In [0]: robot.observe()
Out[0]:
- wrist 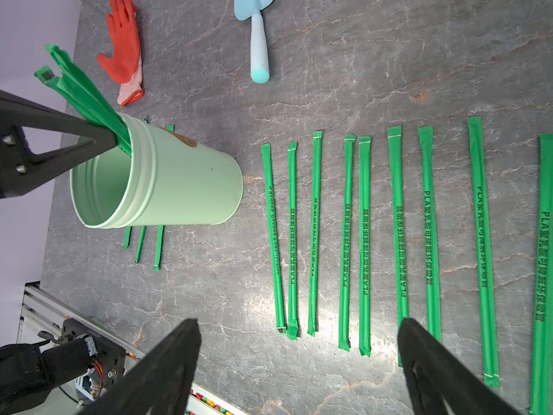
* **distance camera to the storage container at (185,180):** 10.2 inches
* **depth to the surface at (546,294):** 7.2 inches
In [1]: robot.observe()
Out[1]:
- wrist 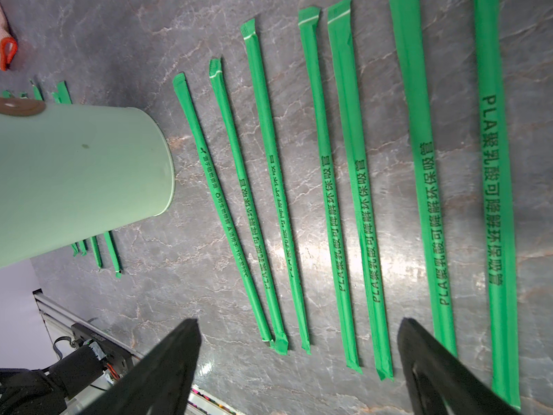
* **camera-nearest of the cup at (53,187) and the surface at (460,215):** The surface at (460,215)
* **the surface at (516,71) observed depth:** 3.7 inches
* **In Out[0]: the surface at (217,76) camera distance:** 15.1 inches
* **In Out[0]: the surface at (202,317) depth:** 14.6 inches
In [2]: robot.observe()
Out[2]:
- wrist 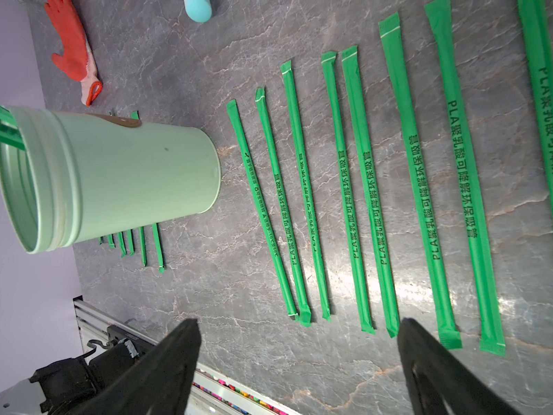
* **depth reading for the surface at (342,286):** 8.7 inches
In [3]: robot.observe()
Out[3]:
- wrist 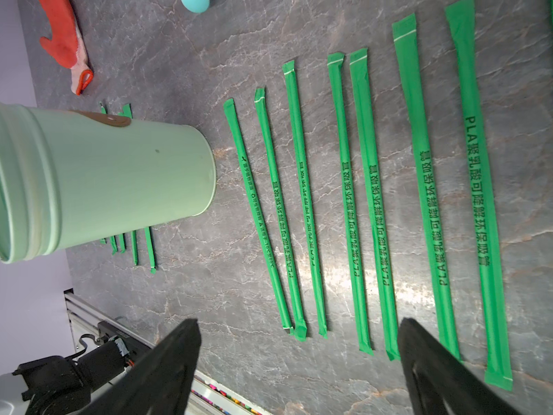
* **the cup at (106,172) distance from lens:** 7.6 inches
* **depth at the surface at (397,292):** 7.1 inches
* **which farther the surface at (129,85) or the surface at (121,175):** The surface at (129,85)
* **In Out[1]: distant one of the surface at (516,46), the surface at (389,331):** The surface at (389,331)
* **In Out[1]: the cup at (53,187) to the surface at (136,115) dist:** 3.5 inches
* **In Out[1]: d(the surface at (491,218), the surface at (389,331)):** 3.8 inches
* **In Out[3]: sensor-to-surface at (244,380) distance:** 12.1 inches
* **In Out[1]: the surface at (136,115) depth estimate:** 8.7 inches
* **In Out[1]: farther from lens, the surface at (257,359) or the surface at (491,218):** The surface at (257,359)
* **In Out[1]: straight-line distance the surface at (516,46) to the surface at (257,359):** 11.3 inches
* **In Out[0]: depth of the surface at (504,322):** 7.9 inches
